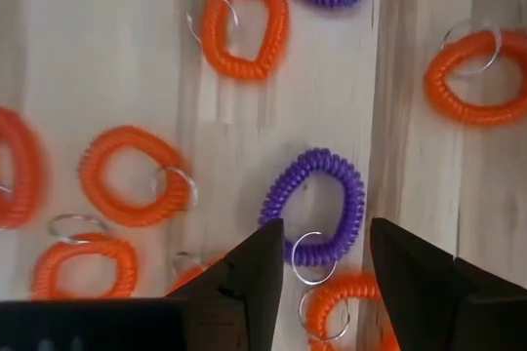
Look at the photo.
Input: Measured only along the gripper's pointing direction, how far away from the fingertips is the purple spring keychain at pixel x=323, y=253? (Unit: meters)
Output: 0.031 m.
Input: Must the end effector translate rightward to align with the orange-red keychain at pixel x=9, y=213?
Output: Nope.
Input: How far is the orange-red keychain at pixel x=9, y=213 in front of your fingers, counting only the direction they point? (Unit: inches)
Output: 1.9 in.
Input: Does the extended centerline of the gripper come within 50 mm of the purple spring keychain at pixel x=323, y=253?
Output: Yep.
